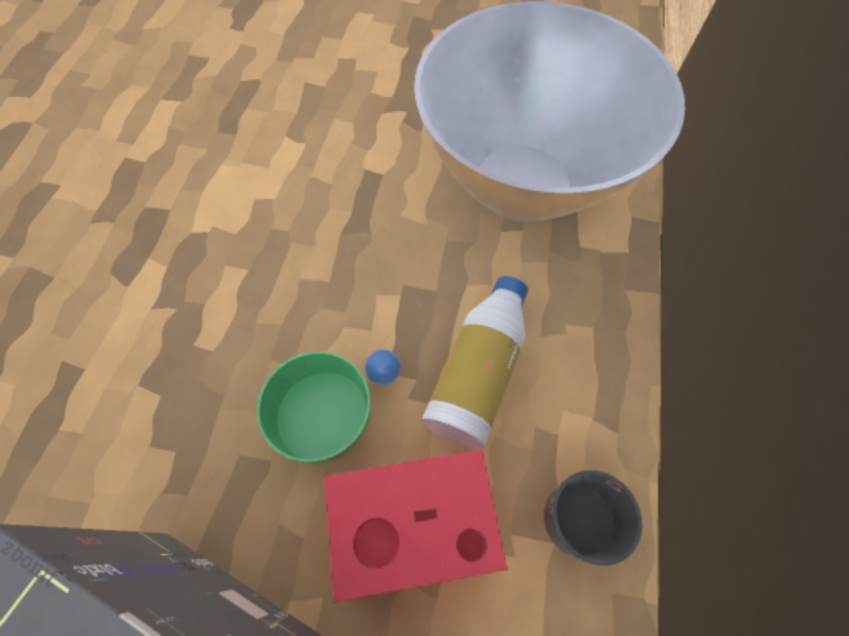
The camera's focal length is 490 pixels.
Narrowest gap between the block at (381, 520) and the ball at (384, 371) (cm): 8
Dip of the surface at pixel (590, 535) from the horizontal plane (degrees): 0
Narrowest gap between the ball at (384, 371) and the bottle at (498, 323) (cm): 4
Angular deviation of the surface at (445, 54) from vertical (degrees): 16
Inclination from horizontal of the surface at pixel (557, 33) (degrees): 69
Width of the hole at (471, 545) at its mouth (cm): 2
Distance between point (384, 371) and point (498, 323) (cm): 10
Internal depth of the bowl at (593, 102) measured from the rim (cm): 12
